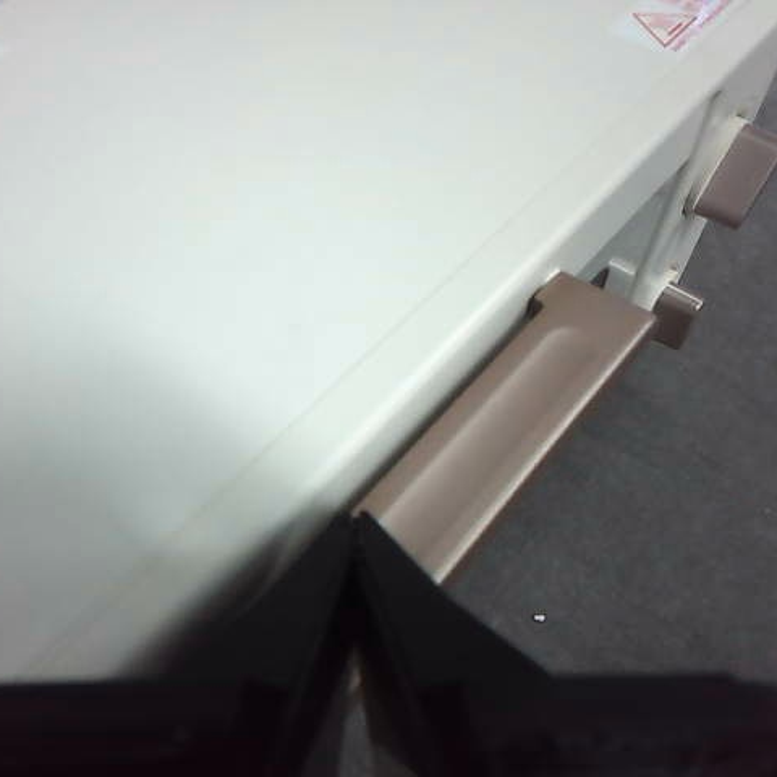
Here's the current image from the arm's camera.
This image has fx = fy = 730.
- the beige handle at pixel <449, 486> fingertip range (centimeters): 3.6
